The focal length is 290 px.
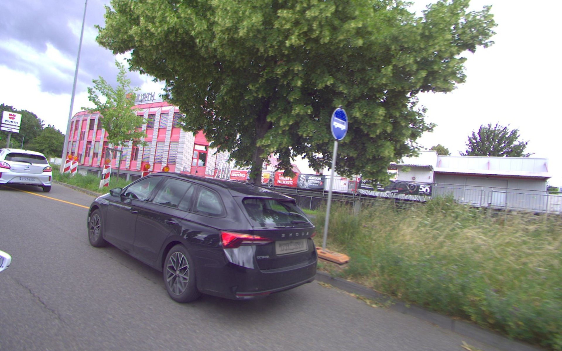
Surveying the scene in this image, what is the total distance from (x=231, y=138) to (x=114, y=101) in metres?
8.55

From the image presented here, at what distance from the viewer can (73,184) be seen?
47.4 ft

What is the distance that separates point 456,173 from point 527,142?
20.8 meters

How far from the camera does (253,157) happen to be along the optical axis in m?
8.76

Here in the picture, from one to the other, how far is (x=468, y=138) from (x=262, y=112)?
5166 cm

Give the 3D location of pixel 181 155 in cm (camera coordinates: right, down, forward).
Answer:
(-928, -247, 2661)

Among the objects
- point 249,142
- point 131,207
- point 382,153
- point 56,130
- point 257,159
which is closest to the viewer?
point 131,207

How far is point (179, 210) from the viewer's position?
3645 mm

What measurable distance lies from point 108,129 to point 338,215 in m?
12.6

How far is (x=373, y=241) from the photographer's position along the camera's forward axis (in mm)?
6006

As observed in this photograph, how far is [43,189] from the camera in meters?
12.2

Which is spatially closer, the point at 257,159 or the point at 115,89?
the point at 257,159

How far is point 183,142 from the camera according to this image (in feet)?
87.6

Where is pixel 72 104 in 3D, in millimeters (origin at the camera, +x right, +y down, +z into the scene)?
(-12855, -4623, 17667)

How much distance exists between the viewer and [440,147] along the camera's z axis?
5189 centimetres

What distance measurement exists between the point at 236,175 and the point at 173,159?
8.33 meters

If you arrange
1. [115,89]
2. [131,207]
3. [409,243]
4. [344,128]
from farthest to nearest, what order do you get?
[115,89], [344,128], [409,243], [131,207]

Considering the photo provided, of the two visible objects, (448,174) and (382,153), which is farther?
(448,174)

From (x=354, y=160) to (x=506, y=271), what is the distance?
4466mm

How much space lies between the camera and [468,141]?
168 feet

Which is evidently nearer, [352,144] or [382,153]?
[382,153]

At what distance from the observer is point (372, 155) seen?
21.8 feet

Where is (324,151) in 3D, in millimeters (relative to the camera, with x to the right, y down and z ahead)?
(1211, -871, 8298)
